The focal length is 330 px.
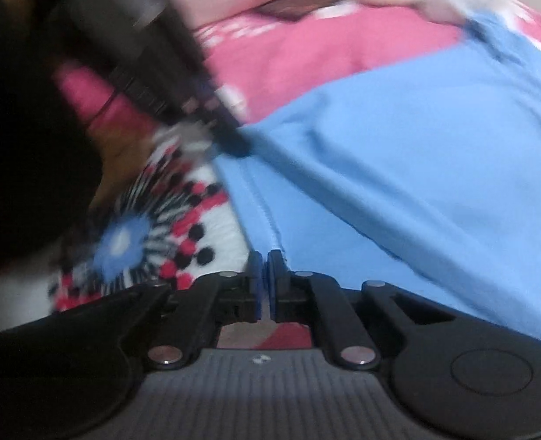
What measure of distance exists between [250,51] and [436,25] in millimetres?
278

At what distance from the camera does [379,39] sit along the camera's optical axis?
0.325 m

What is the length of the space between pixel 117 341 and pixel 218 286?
0.037 meters

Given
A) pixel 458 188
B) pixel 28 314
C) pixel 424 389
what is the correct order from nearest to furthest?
pixel 424 389, pixel 28 314, pixel 458 188

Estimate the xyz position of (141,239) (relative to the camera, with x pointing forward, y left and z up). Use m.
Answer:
(0.177, 0.073, -0.012)

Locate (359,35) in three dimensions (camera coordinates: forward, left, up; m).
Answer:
(0.328, -0.106, 0.212)

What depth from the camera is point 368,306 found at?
8.4 centimetres

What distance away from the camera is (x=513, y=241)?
0.548ft

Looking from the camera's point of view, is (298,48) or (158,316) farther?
(298,48)

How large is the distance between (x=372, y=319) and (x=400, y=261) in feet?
0.285

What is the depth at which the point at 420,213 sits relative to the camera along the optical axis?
15.9 centimetres

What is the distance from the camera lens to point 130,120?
0.772 ft

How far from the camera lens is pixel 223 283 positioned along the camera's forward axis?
0.314ft

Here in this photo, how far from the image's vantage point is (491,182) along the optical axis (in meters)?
0.197

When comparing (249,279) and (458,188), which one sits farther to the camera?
(458,188)

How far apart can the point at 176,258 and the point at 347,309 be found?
0.380 feet

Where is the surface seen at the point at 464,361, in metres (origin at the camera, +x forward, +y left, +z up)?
(0.052, -0.038, -0.029)

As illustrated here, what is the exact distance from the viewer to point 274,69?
0.279 m

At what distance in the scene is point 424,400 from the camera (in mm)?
45

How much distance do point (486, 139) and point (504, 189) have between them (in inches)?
2.13

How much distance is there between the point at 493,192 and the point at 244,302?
0.642 feet

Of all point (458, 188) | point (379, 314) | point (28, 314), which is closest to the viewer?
point (379, 314)

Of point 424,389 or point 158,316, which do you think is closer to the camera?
point 424,389
